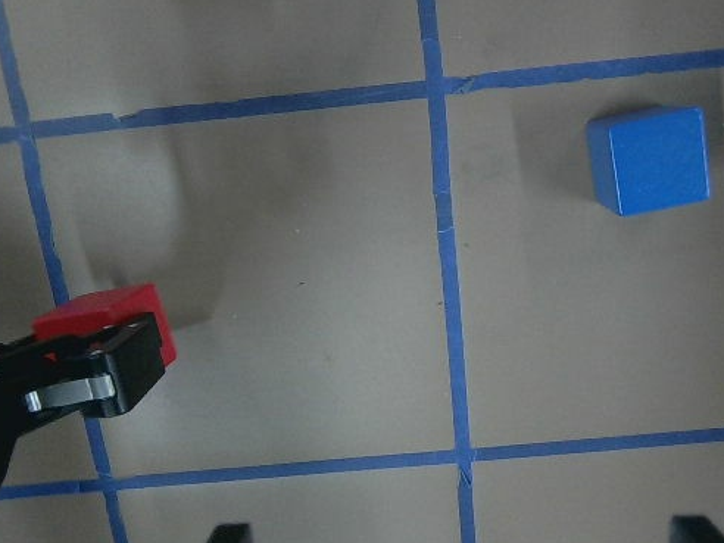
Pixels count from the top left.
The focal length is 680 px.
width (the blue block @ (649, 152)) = 6 cm
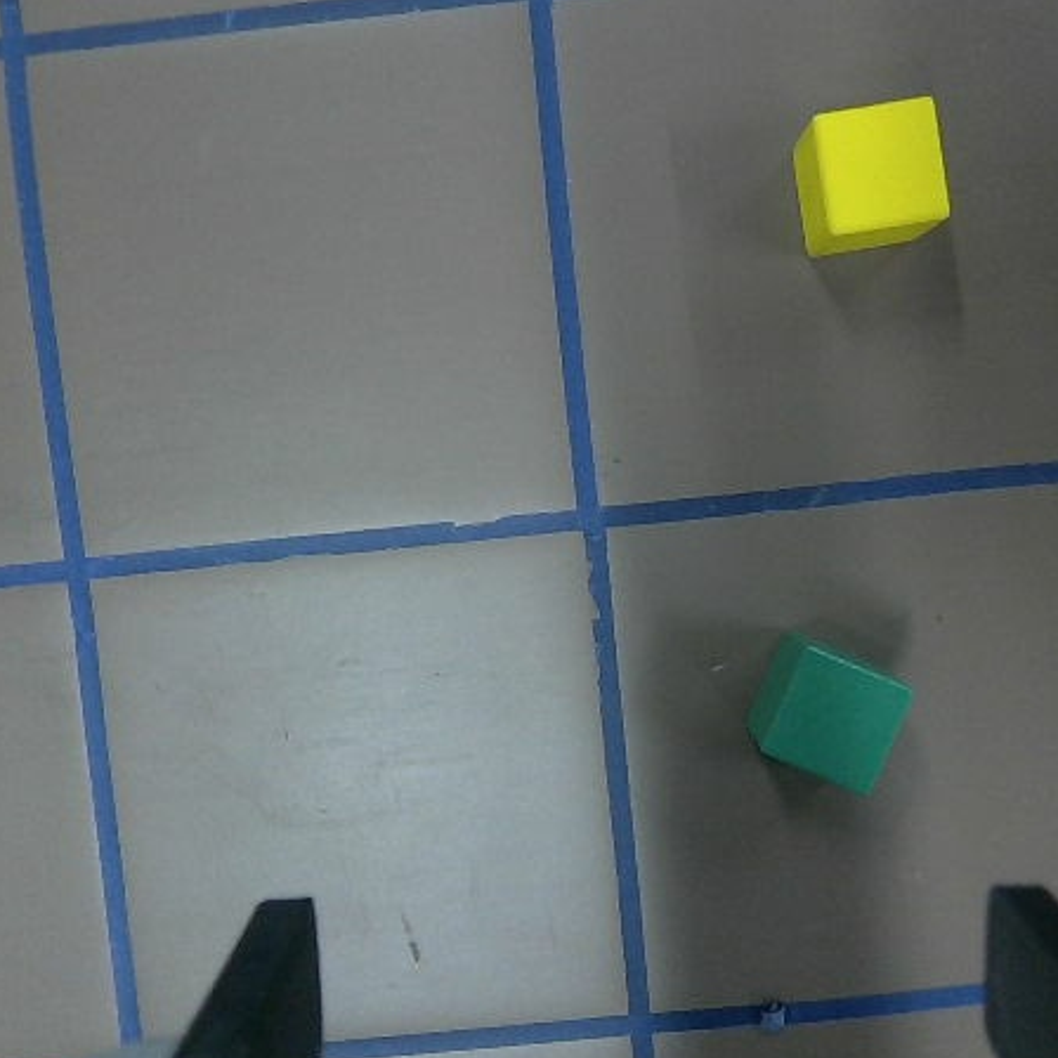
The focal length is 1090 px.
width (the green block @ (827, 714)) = 6 cm
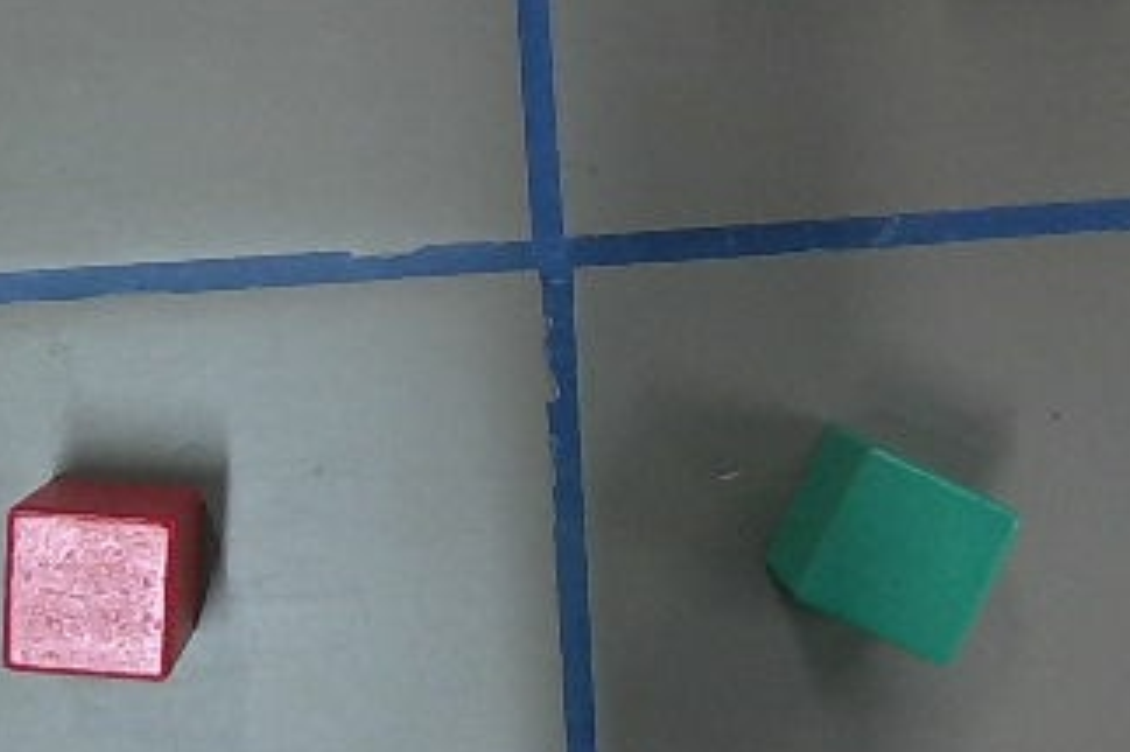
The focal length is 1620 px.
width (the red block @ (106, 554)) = 6 cm
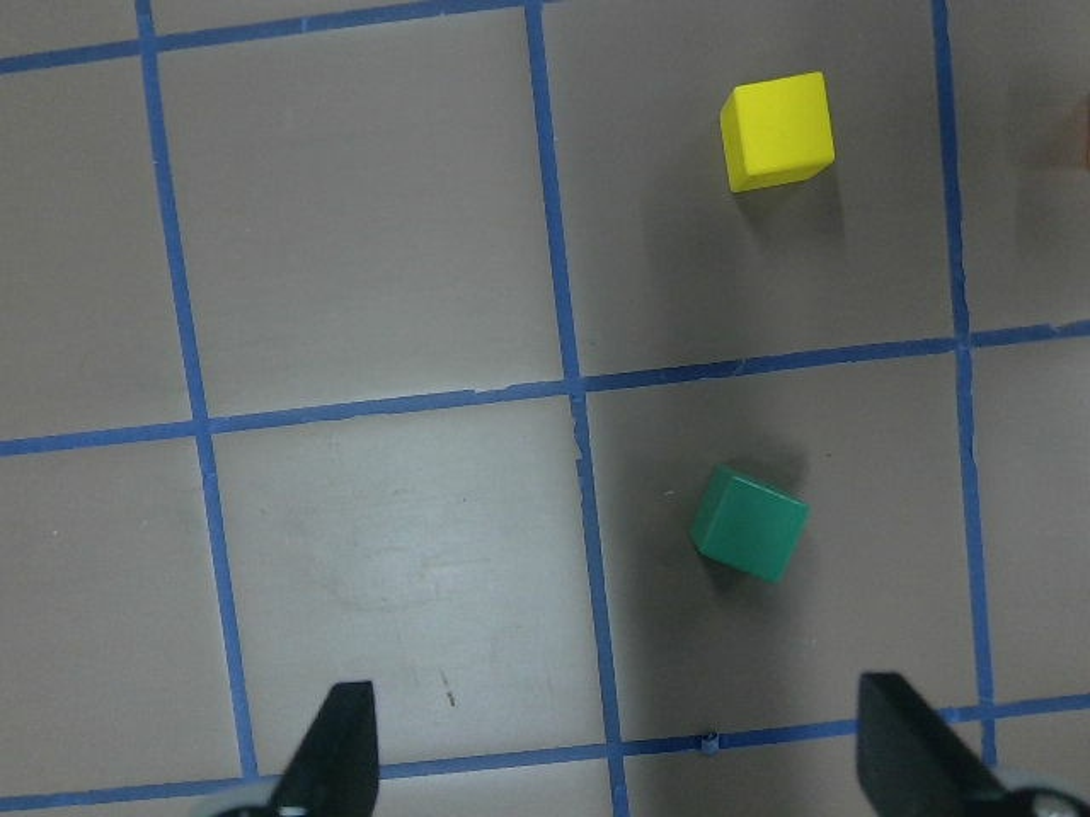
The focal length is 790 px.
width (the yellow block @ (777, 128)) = 6 cm
